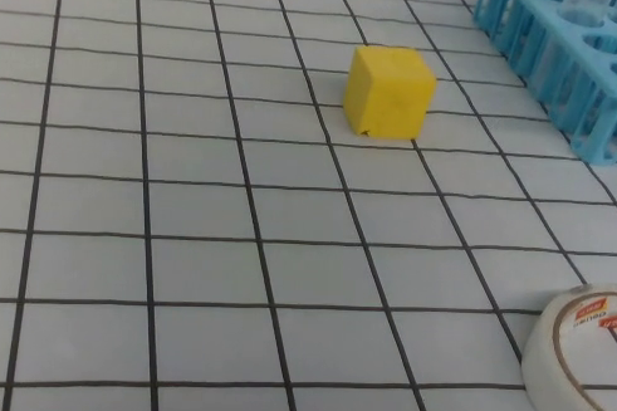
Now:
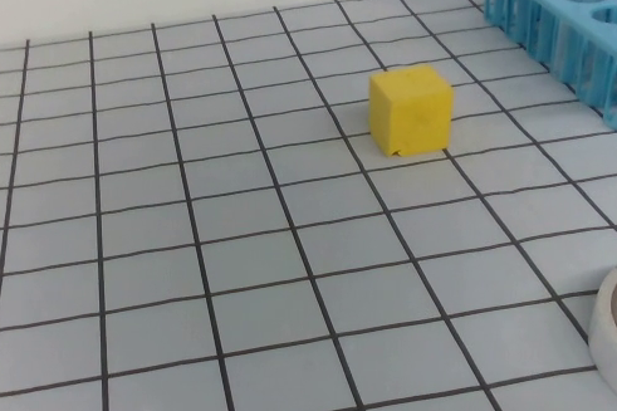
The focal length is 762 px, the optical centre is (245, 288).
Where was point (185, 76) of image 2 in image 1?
[161, 2]
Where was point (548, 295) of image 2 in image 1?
[490, 307]
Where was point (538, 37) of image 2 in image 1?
[523, 49]
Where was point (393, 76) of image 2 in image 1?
[379, 53]
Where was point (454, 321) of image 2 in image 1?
[394, 314]
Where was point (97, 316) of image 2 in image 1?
[23, 234]
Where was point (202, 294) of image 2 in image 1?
[142, 235]
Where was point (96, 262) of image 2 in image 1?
[31, 175]
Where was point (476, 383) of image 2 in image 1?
[406, 382]
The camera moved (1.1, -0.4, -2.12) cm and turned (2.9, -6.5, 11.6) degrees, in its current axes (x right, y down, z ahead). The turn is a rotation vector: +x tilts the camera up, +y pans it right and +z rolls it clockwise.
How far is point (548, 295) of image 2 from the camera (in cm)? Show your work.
Same point in image 1: (490, 307)
Lens distortion: small
Corrected for the turn = (490, 307) rotated by (-2.9, 6.5, -11.6) degrees = (592, 286)
Shift in x = 592 - 548 = 44 px
Pixels from centre = 592 - 245 = 347 px
Depth = (focal length * move right - pixels from centre * move ahead) / shift = (762 * 1.1 - 347 * (-2.12)) / 44 = (838.2 - (-735.64)) / 44 = 1573.84 / 44 = 35.8 cm
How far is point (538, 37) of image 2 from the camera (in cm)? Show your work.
Same point in image 1: (523, 49)
Lens distortion: small
Corrected for the turn = (523, 49) rotated by (-2.9, 6.5, -11.6) degrees = (567, 20)
Shift in x = 567 - 538 = 29 px
Pixels from centre = 567 - 245 = 322 px
Depth = (focal length * move right - pixels from centre * move ahead) / shift = (762 * 1.1 - 322 * (-2.12)) / 29 = (838.2 - (-682.64)) / 29 = 1520.84 / 29 = 52.4 cm
